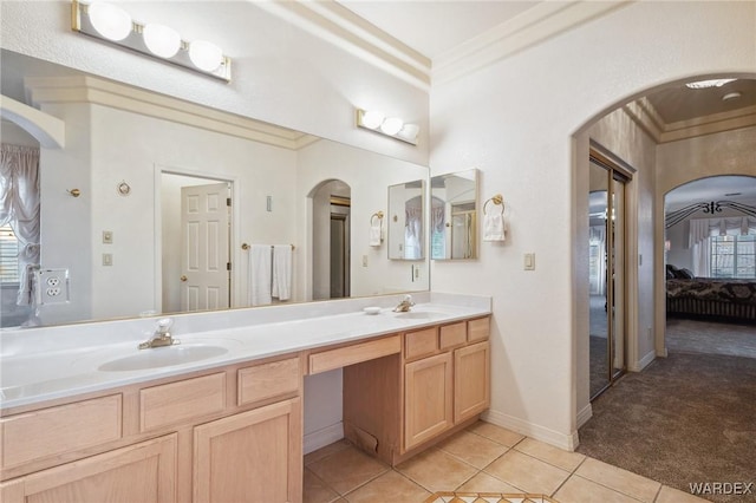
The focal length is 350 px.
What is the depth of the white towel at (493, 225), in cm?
246.1
